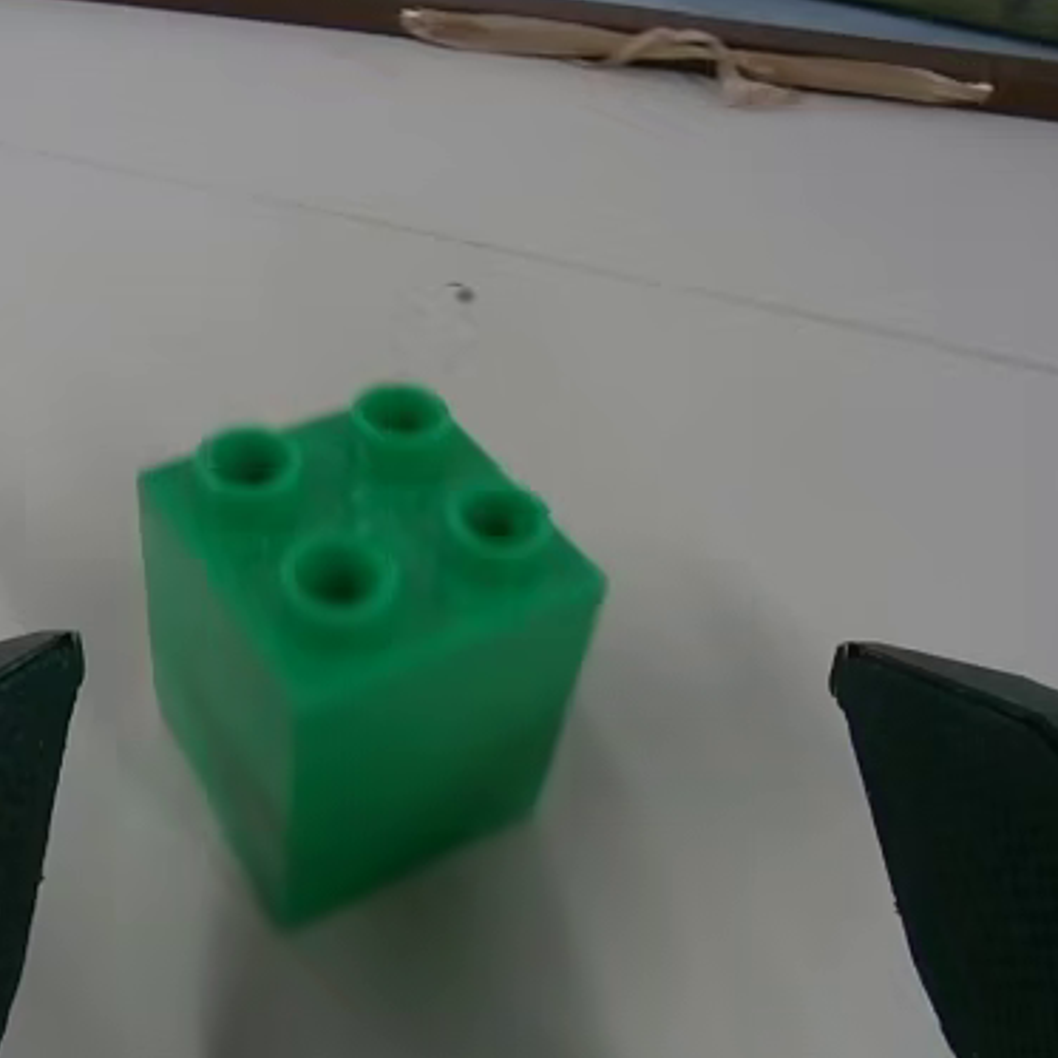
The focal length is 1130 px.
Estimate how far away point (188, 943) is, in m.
0.110
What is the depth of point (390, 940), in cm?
11.2
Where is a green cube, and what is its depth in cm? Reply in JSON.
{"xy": [367, 648], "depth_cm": 9.3}
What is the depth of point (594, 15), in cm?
27.1
